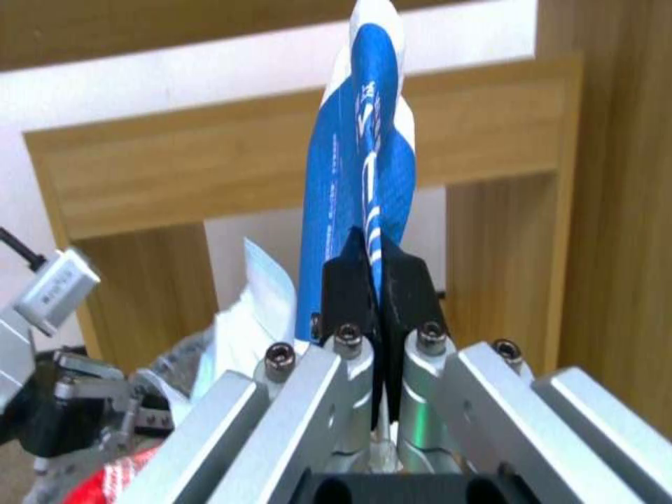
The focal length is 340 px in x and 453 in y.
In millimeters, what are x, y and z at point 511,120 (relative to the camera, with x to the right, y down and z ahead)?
(184, -103, 357)

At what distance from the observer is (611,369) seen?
45.5 cm

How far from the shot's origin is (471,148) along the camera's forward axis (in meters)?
0.36

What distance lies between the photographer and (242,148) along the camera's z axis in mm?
353

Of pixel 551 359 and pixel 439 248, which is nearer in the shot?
pixel 551 359

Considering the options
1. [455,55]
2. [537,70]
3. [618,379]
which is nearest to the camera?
[537,70]

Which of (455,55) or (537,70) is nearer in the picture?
(537,70)

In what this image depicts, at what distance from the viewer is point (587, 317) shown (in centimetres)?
49.0

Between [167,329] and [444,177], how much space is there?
476 millimetres

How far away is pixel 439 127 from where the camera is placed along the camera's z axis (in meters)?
0.35

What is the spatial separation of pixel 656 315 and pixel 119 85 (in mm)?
996

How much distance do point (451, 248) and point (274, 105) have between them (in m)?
0.51

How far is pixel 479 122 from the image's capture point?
0.36 meters

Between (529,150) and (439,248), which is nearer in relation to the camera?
(529,150)

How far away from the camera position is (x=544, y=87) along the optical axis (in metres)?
0.35

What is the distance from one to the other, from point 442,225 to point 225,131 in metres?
0.64

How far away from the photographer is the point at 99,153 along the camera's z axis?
343mm

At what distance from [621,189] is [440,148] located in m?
0.25

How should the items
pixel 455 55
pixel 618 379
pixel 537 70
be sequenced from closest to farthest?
pixel 537 70
pixel 618 379
pixel 455 55

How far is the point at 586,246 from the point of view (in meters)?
0.48

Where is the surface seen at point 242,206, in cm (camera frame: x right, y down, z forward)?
(-10.2, -3.5, 36.7)

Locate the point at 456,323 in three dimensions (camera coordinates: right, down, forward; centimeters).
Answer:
(26.4, 12.2, 75.4)

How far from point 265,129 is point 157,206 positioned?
0.13m
